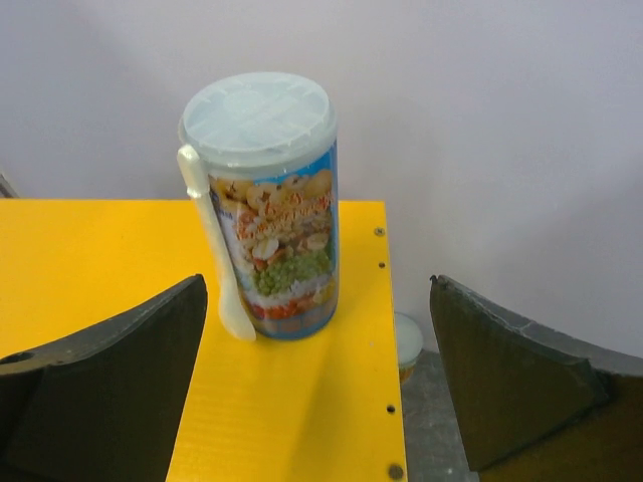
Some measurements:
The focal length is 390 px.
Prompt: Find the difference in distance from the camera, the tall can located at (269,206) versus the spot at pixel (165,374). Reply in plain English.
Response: Just about 0.052 m.

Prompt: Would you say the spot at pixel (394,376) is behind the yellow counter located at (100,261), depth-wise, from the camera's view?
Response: No.

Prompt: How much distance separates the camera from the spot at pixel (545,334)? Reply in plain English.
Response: About 0.090 m from the camera.

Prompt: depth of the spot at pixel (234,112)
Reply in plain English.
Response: It's roughly 0.160 m from the lens.

